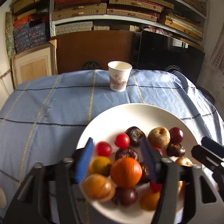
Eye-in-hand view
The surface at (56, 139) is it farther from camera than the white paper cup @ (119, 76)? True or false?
False
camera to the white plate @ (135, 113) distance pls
About 9.7 inches
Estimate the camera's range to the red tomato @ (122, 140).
About 7.0 inches
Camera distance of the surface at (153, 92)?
About 14.0 inches
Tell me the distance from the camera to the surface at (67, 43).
About 33.5 inches
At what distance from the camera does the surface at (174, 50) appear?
About 34.8 inches
